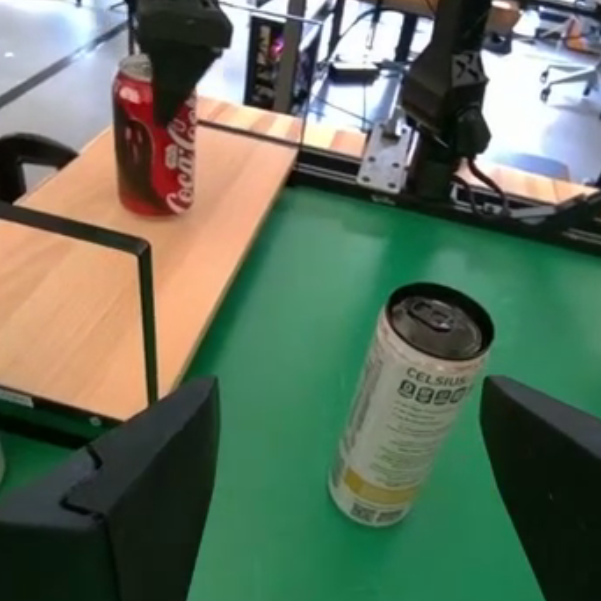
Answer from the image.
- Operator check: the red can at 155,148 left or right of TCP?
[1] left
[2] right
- [1]
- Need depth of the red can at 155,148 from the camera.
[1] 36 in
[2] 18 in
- [2]
